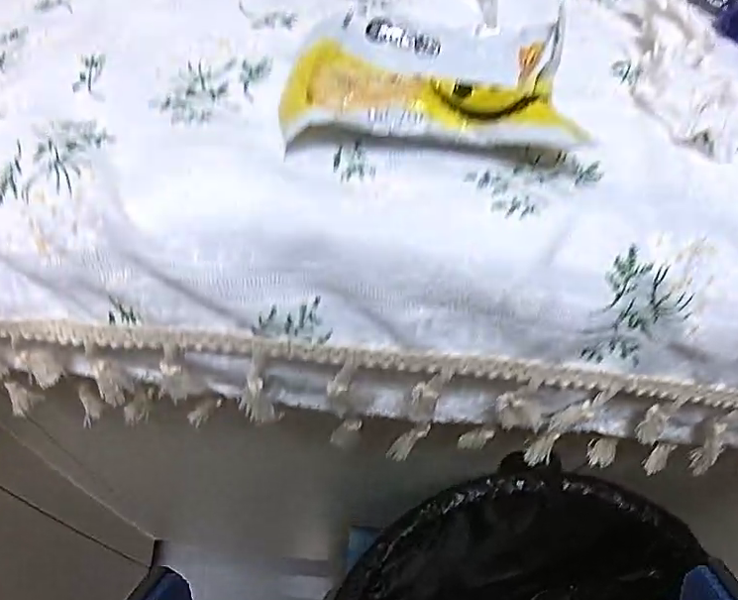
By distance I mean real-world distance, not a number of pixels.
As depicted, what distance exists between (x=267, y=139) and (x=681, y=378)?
0.16m

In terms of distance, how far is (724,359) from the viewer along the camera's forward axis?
0.589 feet

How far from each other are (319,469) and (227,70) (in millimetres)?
289

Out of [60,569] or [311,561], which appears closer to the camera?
[60,569]

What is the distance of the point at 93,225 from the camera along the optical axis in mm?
171

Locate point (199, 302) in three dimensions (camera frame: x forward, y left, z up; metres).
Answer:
(0.179, 0.051, 0.000)

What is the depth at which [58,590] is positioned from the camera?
50.3cm

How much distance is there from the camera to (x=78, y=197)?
171 millimetres

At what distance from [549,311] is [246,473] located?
1.084ft

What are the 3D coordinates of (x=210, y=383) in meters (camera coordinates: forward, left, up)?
(0.217, 0.058, -0.029)

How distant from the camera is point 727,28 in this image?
0.865ft

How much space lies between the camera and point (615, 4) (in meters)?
0.27

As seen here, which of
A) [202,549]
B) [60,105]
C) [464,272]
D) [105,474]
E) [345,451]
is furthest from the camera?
[202,549]

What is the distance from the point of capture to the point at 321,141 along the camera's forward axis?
0.625 feet

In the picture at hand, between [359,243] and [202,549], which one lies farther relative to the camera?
[202,549]

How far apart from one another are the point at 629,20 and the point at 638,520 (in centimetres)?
29.6

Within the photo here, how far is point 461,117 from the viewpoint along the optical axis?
18.6cm

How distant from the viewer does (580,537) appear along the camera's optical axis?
1.237 feet

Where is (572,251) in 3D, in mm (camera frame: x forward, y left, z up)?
(172, -59, 15)

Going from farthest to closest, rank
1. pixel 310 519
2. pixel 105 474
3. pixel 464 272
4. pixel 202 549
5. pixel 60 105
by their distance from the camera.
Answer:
pixel 202 549
pixel 310 519
pixel 105 474
pixel 60 105
pixel 464 272

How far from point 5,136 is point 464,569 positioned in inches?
16.91

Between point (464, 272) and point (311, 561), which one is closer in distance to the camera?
point (464, 272)

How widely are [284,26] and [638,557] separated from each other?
379 mm
